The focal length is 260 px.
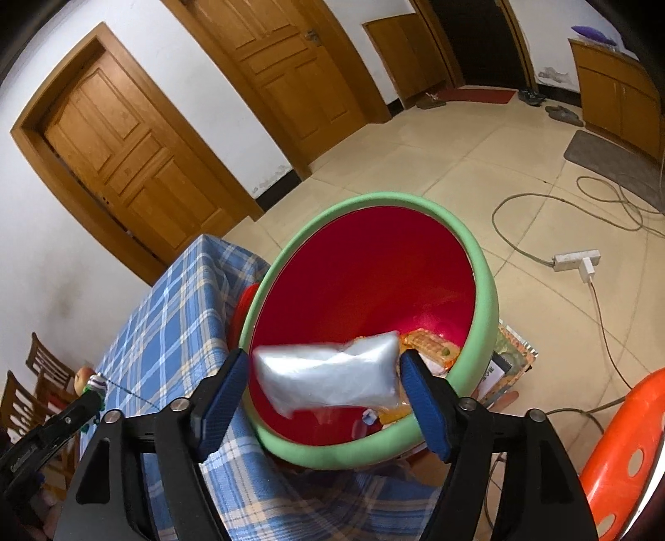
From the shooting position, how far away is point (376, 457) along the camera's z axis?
114 millimetres

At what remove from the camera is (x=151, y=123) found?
46.52 inches

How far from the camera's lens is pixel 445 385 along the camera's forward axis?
8.3 cm

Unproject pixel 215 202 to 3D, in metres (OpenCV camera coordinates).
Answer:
(-0.837, -0.616, 1.730)

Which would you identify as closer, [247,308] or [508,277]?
[247,308]

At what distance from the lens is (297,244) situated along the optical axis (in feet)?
0.959

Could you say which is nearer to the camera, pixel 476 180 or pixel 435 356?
pixel 435 356

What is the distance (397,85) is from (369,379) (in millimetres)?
2383

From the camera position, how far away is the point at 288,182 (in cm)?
172.0

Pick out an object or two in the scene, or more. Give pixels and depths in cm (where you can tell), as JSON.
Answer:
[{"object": "silver foil packet", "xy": [328, 381], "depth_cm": 10.6}, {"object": "orange stool", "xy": [619, 458]}, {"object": "power strip", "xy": [576, 260]}]

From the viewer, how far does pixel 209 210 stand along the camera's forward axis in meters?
1.746

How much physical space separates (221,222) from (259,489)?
78.14 inches

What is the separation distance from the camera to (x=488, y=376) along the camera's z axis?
0.981ft

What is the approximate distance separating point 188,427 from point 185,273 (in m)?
0.351

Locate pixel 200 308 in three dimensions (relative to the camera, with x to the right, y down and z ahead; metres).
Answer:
(-0.143, 0.027, 0.264)

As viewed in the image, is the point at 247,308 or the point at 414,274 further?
the point at 247,308

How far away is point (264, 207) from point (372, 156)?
82.2 cm

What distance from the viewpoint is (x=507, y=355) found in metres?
0.304
